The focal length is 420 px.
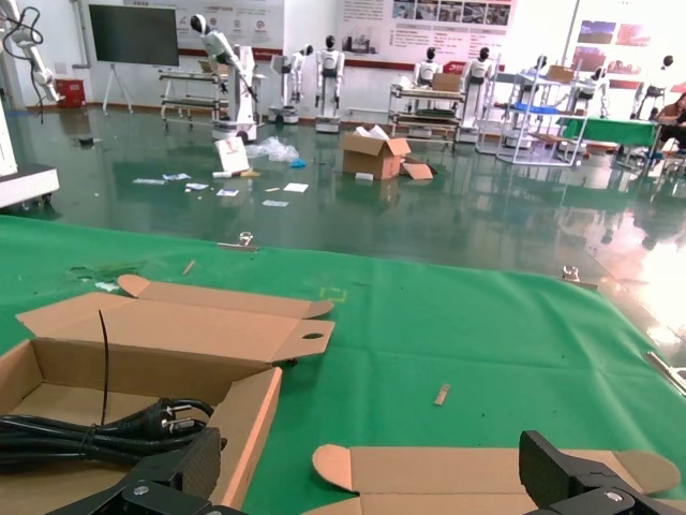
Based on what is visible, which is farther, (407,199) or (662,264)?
(407,199)

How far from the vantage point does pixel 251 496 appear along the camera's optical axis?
1.062 ft

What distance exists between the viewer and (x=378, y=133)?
4081 millimetres

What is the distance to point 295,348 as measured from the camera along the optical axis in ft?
1.414

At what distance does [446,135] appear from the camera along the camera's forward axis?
545.8 cm

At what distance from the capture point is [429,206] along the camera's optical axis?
3.503m

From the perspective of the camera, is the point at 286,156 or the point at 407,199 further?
the point at 286,156

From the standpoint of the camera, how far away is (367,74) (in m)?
5.507

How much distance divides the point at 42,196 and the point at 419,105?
417.0 cm

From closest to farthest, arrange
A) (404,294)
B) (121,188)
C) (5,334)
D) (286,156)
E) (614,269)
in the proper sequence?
(5,334)
(404,294)
(614,269)
(121,188)
(286,156)

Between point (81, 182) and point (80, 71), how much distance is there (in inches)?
122.92

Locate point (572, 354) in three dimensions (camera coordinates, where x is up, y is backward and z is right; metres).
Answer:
(-0.119, -0.525, 0.287)

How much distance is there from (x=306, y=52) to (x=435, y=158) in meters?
2.222

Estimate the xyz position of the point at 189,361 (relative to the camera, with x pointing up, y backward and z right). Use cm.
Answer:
(-9.5, -39.5, -14.7)

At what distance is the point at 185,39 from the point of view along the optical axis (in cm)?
532.1

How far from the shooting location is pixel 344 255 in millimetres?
753

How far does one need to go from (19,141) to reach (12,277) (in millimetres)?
4803

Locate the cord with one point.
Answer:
(98, 435)
